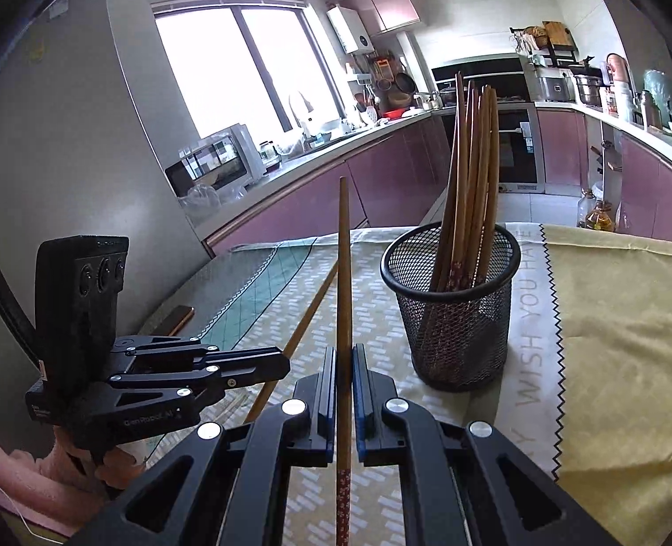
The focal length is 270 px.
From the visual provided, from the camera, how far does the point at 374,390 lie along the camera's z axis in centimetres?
8.8

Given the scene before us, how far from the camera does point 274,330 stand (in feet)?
1.049

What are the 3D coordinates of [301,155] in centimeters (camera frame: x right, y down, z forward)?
(-21.1, -71.8, 153.5)

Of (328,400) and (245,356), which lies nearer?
(328,400)

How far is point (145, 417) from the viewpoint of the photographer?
3.46 inches

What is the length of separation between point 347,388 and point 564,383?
0.169 meters

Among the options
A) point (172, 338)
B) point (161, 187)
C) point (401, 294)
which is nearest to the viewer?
point (401, 294)

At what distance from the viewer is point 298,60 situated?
1722mm

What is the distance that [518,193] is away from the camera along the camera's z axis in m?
1.873

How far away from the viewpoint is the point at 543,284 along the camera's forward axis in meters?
0.214

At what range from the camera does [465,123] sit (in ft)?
0.513

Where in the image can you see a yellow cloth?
(605,336)

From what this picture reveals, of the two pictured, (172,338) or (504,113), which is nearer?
(172,338)

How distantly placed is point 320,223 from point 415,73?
2.299 metres

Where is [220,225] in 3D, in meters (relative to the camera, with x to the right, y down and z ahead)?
(-0.335, -0.140, 0.730)

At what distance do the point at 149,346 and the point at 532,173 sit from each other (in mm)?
2503

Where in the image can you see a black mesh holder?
(455, 309)

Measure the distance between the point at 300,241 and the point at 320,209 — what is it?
59.9 centimetres

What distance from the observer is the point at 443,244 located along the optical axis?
0.599 feet
